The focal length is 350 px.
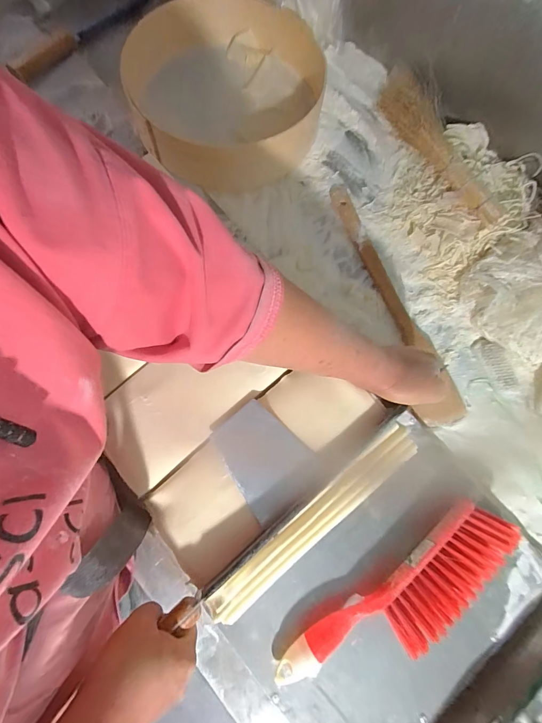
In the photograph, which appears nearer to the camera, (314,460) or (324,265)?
(314,460)

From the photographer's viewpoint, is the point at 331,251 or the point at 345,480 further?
the point at 331,251

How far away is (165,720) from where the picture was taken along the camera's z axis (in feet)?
3.703

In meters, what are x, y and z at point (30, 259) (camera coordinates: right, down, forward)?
(-0.095, -0.040, 0.137)

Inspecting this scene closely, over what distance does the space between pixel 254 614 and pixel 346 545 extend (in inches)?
5.29

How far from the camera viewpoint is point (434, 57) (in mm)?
547

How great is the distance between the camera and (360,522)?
0.437 meters

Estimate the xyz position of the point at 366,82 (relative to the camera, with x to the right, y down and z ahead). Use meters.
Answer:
(0.166, -0.486, 0.606)

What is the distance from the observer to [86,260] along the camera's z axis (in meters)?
0.154

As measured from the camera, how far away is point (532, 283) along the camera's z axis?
0.477 m

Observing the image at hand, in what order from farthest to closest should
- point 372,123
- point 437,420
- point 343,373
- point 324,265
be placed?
point 372,123 > point 324,265 > point 437,420 > point 343,373

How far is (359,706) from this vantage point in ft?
1.266

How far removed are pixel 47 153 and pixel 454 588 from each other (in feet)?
1.652

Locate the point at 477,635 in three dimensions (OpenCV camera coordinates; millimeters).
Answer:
(242, 321, 407)

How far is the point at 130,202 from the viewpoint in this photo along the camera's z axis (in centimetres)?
16.6

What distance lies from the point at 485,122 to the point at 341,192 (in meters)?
0.255

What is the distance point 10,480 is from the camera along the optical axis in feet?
0.457

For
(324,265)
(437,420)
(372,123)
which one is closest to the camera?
(437,420)

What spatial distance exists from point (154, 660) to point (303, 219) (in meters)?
0.552

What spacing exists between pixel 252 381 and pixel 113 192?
0.778 ft

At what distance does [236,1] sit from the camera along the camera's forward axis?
0.545m

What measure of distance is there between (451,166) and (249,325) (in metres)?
0.478

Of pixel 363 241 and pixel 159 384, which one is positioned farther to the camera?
pixel 363 241
